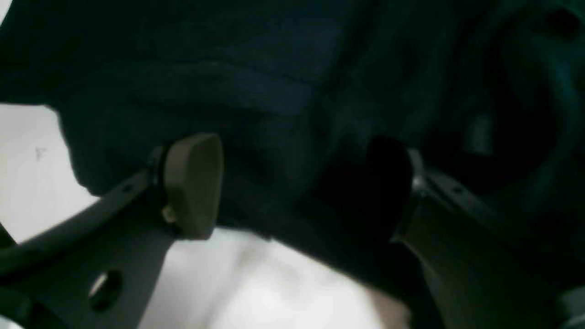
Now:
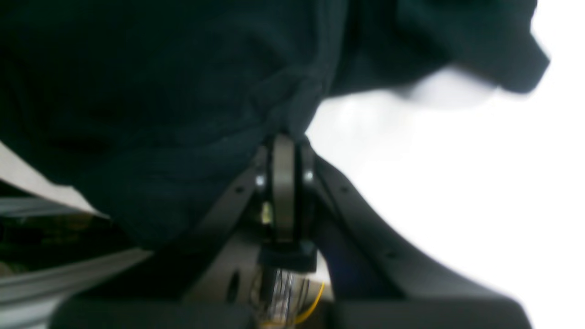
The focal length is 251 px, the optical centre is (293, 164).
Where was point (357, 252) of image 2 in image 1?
on the gripper
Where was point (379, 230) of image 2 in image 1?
on the gripper
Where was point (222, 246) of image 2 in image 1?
on the gripper
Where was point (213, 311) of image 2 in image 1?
on the gripper
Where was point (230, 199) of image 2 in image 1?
on the gripper
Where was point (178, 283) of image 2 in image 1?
on the gripper
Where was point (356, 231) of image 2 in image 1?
on the gripper
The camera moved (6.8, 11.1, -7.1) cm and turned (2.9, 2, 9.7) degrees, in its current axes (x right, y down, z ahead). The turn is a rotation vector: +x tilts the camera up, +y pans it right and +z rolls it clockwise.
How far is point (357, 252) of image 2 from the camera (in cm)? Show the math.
Match in image 1: it moves with the camera, so can't triangulate
Estimated depth ≈ 6.3 cm
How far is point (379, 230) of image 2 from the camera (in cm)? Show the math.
Match in image 1: it moves with the camera, so can't triangulate
Estimated depth ≈ 6.5 cm
